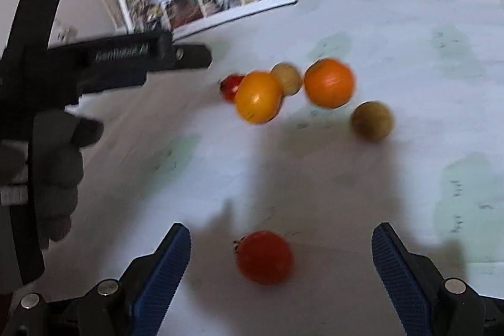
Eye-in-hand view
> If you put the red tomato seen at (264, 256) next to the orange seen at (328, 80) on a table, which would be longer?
orange
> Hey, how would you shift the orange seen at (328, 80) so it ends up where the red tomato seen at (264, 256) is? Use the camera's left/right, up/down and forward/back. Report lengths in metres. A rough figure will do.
left by 0.04 / down by 0.10 / back by 0.07
